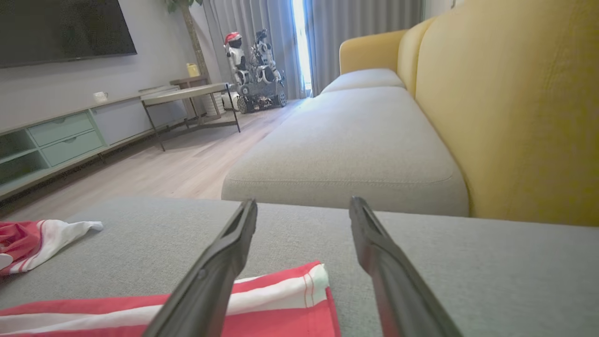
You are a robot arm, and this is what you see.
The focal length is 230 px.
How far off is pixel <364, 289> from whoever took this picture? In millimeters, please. I'd estimate 199 mm.
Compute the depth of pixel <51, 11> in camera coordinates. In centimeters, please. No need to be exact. That's 169 cm.
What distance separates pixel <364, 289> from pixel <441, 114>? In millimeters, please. ~671 mm
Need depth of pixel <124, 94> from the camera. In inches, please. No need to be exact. Depth: 92 in.
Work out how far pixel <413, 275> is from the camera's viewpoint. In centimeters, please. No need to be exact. About 7 cm from the camera.
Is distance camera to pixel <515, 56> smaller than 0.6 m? Yes.
